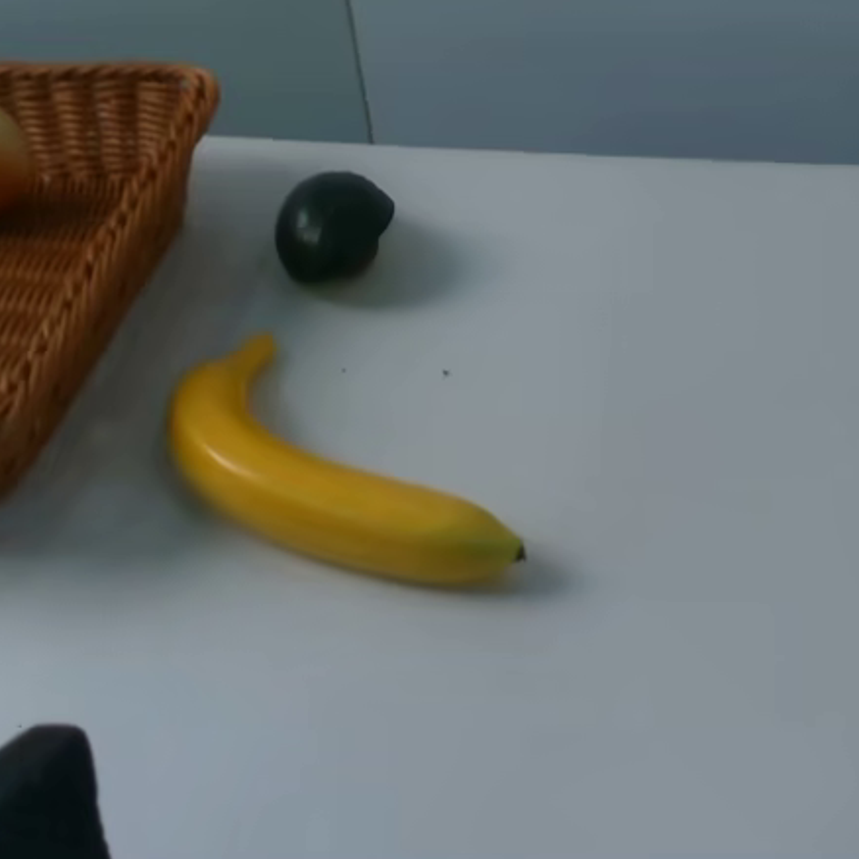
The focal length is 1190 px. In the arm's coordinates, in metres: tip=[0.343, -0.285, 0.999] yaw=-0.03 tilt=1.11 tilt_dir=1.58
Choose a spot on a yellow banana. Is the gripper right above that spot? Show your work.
Yellow banana: pixel (324, 487)
Going straight down, the gripper lands: below the image
Error right in the image ≈ -0.087 m
Error up in the image ≈ 0.231 m
Image right, in the arm's axes = (cos(yaw), sin(yaw)) = (cos(-0.03), sin(-0.03)) = (1.000, -0.030)
Image up, in the arm's axes = (-sin(yaw), cos(yaw)) = (0.030, 1.000)
Move = error right * image right + error up * image up = -0.087 * (1.000, -0.030) + 0.231 * (0.030, 1.000) = (-0.080, 0.234) m
Target = tip + move = (0.343, -0.285) + (-0.080, 0.234) = (0.263, -0.051) m
Distance to move = sqrt((-0.080)^2 + 0.234^2) = 0.247 m
Lined up (within 0.02 m)? 0.247 >= 0.02, so no
